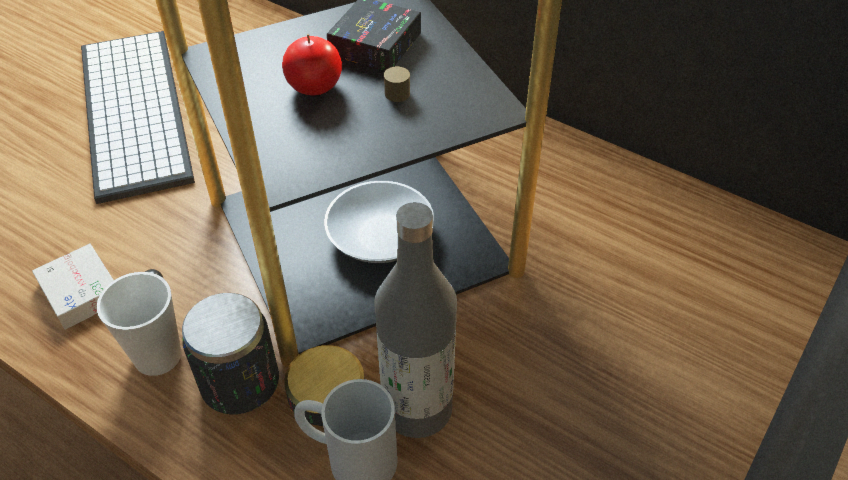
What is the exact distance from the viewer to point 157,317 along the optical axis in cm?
85.8

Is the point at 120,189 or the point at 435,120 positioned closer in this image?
the point at 435,120

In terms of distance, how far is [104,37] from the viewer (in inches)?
53.69

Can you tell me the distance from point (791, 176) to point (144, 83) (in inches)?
36.14

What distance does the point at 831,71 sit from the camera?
936 mm

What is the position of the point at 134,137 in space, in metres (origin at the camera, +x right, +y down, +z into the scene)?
(-0.408, -0.144, 1.178)

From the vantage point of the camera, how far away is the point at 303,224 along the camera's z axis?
3.535 ft

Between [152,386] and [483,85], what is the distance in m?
0.489

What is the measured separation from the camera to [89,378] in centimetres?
93.1

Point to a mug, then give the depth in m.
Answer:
[356,421], 0.862 m

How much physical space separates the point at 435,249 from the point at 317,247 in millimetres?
148

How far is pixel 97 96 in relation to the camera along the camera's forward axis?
1235mm

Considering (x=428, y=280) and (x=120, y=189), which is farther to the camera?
(x=120, y=189)

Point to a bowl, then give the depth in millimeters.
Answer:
(369, 219), 1077 millimeters

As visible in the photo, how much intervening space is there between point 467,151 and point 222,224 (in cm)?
35.2

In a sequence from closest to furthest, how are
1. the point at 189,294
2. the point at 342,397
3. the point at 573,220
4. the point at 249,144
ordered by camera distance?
the point at 249,144
the point at 342,397
the point at 189,294
the point at 573,220

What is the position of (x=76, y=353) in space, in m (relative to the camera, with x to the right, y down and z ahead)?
(-0.396, 0.129, 0.953)

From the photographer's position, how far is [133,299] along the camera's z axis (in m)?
0.916

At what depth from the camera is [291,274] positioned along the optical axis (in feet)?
3.353
